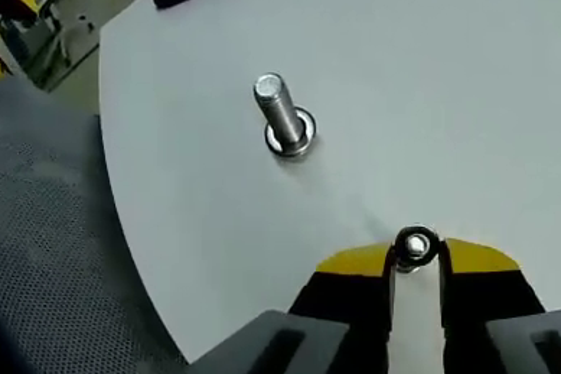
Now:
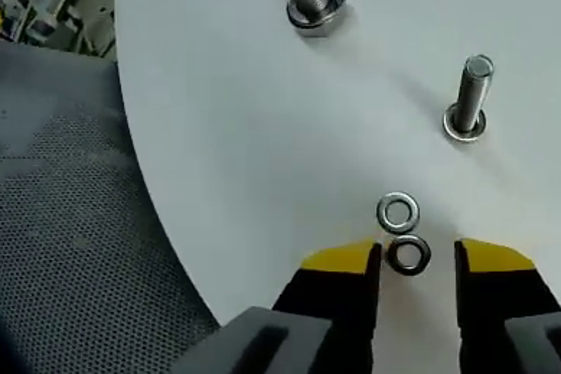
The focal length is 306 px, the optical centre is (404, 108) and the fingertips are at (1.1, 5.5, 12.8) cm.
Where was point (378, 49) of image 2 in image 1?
[342, 173]
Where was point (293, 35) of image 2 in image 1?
[268, 152]
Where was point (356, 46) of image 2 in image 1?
[322, 175]
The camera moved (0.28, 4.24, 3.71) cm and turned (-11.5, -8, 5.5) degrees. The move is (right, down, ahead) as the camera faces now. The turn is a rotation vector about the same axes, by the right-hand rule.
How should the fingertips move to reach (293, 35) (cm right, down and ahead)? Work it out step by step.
Match in image 1: (268, 152)
Lens distortion: too large to triangulate
Depth ≈ 17.5 cm
Right of the camera ≈ -6.8 cm
Down from the camera ≈ -4.5 cm
Offset = (right, down, depth) − fingertips = (-6.8, -4.5, 17.5) − (1.1, 5.5, 12.8) = (-7.9, -10.0, 4.7) cm
Between the fingers? no
